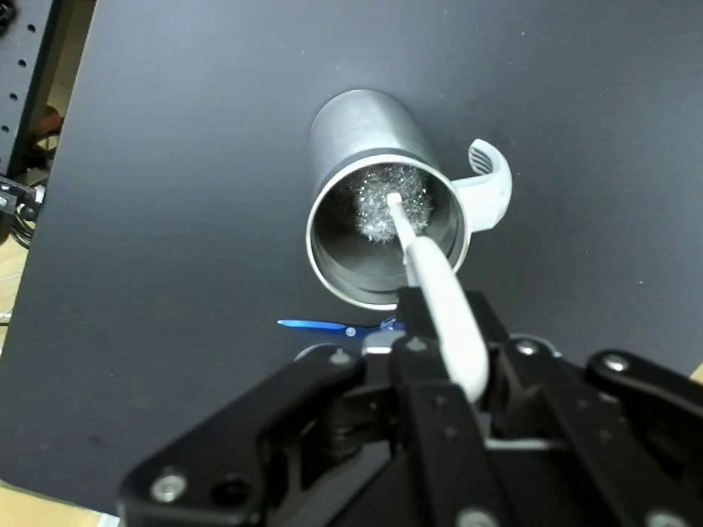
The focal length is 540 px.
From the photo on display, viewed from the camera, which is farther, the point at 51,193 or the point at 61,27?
the point at 51,193

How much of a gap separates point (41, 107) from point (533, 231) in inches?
18.63

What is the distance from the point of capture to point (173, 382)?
0.589m

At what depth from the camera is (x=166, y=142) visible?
1.578 feet

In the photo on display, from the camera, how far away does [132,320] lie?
0.555m

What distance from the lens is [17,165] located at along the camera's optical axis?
1.612 ft

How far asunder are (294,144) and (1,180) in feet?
0.857

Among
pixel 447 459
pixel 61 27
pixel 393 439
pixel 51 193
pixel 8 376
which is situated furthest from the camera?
pixel 8 376

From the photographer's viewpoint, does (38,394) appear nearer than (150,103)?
No

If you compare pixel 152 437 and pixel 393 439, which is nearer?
pixel 393 439

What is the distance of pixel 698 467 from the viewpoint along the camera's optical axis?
106 mm

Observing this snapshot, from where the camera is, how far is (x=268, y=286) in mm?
544

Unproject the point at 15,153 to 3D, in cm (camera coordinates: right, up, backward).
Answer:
(-30.1, 9.9, -47.8)

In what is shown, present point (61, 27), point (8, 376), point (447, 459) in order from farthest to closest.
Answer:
point (8, 376) > point (61, 27) > point (447, 459)

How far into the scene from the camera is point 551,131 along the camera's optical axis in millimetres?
489

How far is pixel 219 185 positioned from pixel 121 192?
0.301 feet

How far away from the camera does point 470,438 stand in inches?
3.49

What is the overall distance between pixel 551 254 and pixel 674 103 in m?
0.169

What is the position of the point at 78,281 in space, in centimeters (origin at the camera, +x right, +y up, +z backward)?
(-27.3, -1.8, -53.4)

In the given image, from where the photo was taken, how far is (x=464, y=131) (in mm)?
486

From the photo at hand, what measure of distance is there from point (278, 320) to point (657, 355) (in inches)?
16.43

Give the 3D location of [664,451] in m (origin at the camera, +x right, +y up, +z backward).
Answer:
(0.066, -0.040, -0.113)

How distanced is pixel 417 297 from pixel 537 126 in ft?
1.255
